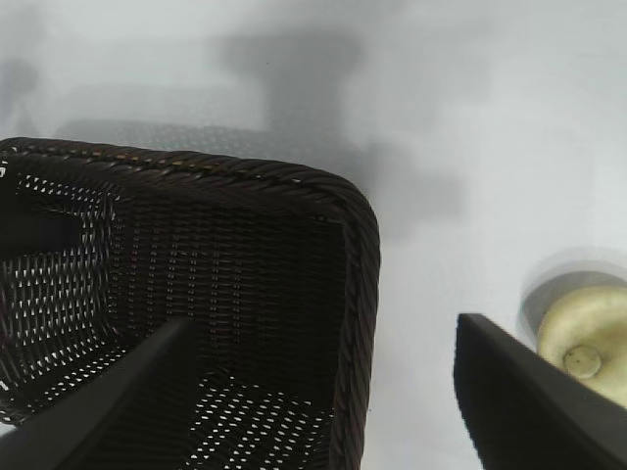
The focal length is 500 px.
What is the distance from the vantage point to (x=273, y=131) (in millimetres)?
346

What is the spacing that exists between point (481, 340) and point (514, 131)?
217 mm

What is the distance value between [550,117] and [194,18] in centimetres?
25.5

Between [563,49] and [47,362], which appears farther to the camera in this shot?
[47,362]

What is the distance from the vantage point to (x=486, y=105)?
294mm

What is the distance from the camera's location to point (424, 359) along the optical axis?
0.991ft

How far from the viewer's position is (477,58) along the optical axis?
29.7 centimetres

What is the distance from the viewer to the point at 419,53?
310 millimetres

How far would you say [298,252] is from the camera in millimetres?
335

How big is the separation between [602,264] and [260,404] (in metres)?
0.22

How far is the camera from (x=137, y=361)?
9.5cm

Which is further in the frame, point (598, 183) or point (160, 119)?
point (160, 119)

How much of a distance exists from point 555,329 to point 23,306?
0.35 metres

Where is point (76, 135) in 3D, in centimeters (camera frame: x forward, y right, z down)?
(41.5, -19.6, -7.2)

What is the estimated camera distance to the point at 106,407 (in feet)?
0.26

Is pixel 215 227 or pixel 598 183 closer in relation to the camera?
pixel 598 183

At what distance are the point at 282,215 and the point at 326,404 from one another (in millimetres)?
126

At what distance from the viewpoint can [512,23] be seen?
0.954 feet

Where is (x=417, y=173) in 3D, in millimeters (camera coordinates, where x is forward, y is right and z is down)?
(308, 62, -31)

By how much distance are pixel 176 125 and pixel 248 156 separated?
2.62 inches

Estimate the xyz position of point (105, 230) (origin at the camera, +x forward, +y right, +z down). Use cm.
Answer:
(39.9, -16.7, 0.6)
